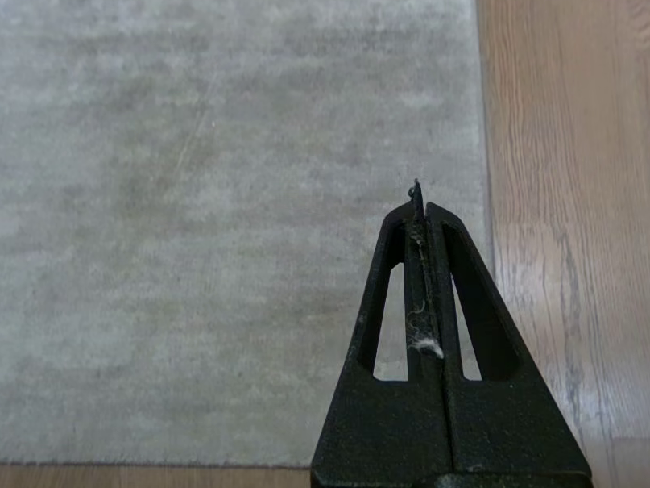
(1) What's the z-distance of pixel (43, 455) from the camera?
Solution: 27.4 inches
(2) What's the z-distance of the rug at pixel (143, 192) from the camera?
Solution: 31.4 inches
(3) What's the z-distance of pixel (232, 448) from the camera?
Solution: 26.0 inches
(4) What's the z-distance of pixel (442, 137) from the camera?
Solution: 30.8 inches
(5) What's the z-distance of pixel (80, 456) from the camera?
Solution: 27.0 inches
(6) What's the z-distance of pixel (559, 298) from the camera?
Solution: 27.1 inches
(7) how far between pixel (43, 455) and pixel (559, 298)
Solution: 28.0 inches
(8) Work out how far pixel (232, 448) is from the rug at pixel (143, 192).
Solution: 15.4 inches
